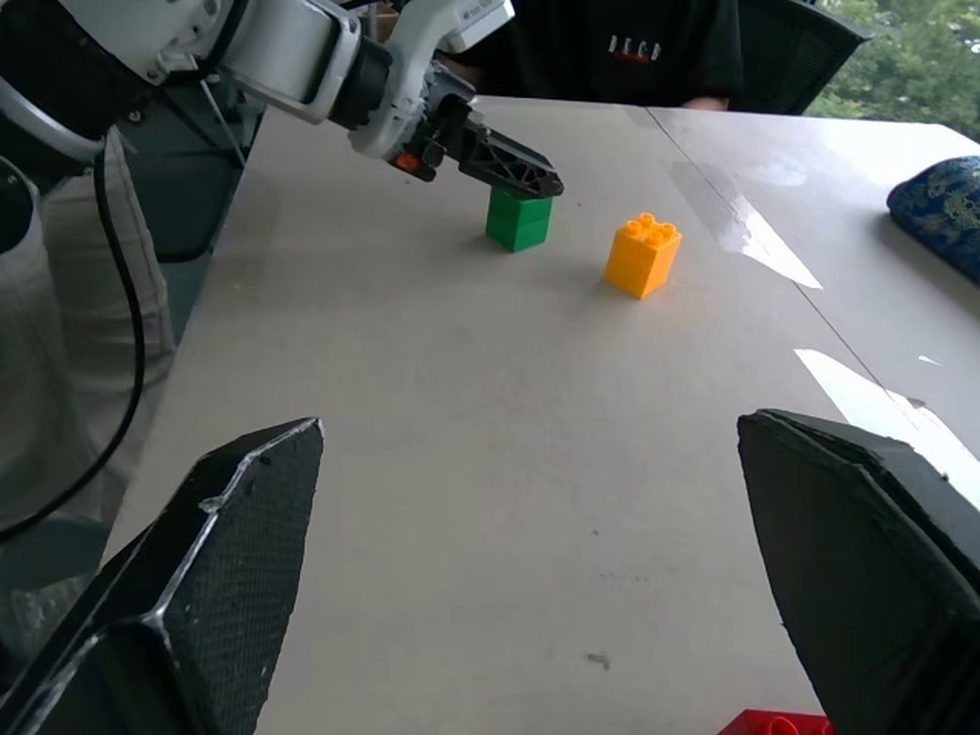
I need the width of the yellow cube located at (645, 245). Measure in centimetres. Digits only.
4.0
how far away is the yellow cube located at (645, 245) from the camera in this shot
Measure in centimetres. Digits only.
35.5
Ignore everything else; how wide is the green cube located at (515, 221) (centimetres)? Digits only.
4.1
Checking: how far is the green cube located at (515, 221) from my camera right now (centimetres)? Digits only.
38.6
